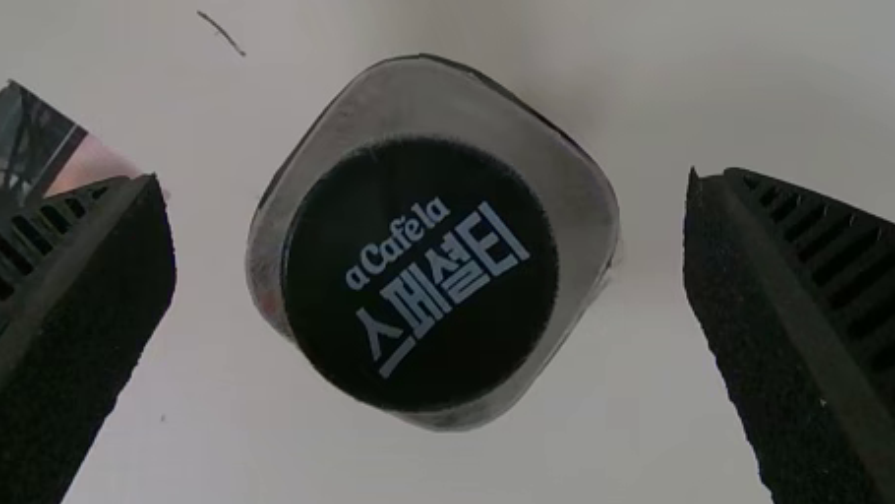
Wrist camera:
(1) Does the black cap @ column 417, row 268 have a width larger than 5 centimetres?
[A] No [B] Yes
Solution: [A]
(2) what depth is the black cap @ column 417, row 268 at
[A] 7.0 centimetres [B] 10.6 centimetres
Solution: [B]
